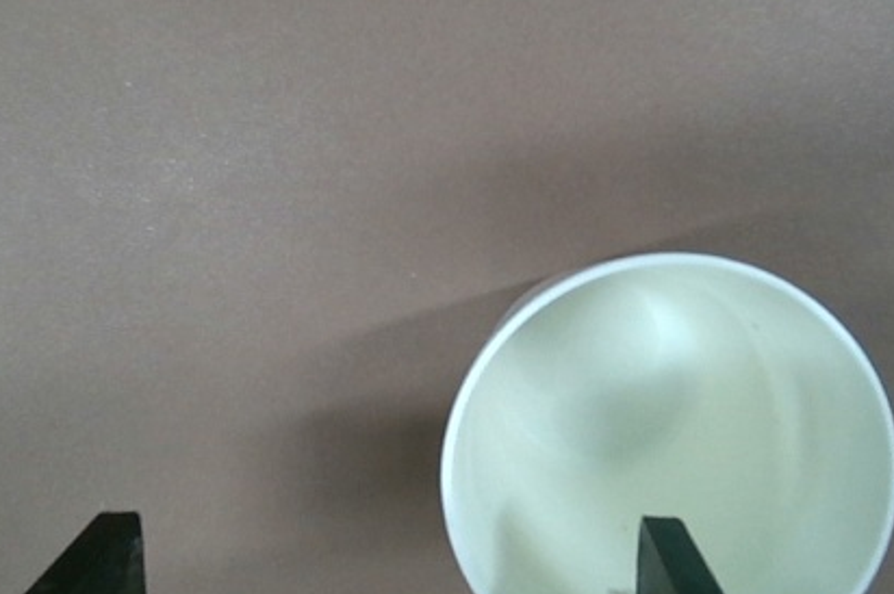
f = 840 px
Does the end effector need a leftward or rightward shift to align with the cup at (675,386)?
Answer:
Right.
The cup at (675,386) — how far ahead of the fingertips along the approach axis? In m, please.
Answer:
0.056 meters.
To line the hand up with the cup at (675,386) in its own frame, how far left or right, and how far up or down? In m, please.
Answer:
Right: 0.071 meters, then up: 0.021 meters.
